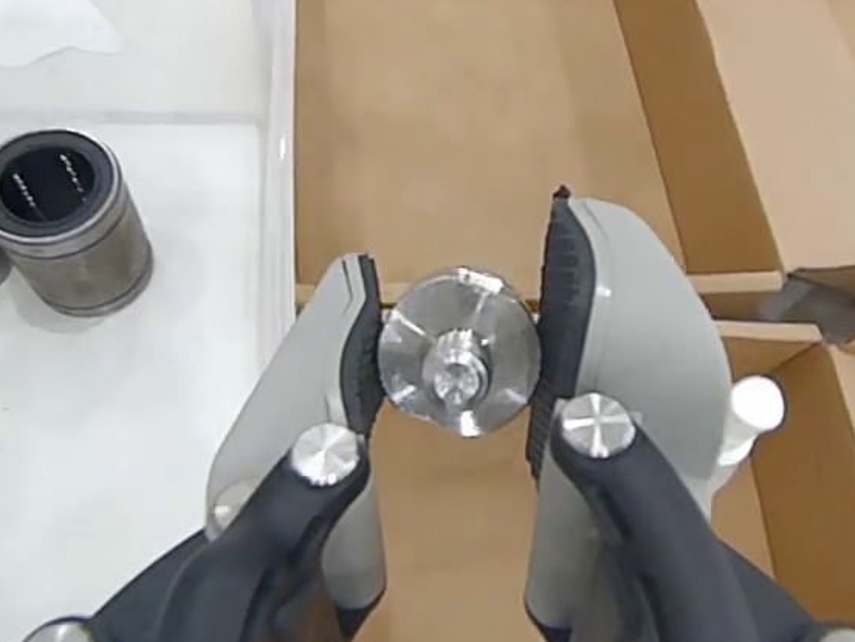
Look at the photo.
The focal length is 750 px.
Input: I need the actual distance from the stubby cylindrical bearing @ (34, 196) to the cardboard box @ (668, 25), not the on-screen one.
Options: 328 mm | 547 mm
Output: 328 mm
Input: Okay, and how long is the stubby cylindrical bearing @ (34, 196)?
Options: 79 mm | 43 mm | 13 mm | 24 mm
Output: 79 mm
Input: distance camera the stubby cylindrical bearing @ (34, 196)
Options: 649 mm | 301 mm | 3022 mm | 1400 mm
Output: 301 mm
